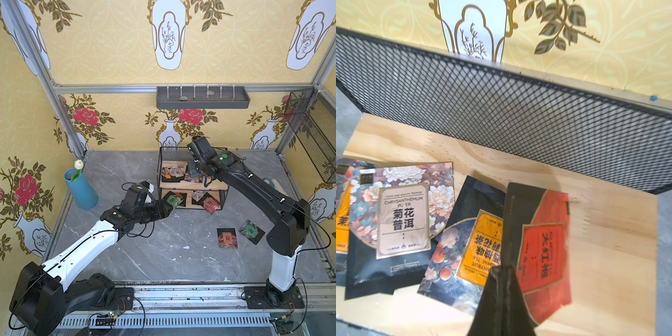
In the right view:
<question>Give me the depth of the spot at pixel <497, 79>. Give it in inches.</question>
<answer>4.2 in</answer>
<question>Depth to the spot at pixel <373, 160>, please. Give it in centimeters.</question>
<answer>16.4 cm</answer>
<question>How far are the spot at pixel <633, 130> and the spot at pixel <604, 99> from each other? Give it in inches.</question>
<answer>1.3 in</answer>
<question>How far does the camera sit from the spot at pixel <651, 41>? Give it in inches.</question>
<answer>13.2 in</answer>
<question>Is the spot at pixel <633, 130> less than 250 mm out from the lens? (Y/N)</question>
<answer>Y</answer>
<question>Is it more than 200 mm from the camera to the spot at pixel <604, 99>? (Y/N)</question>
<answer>N</answer>
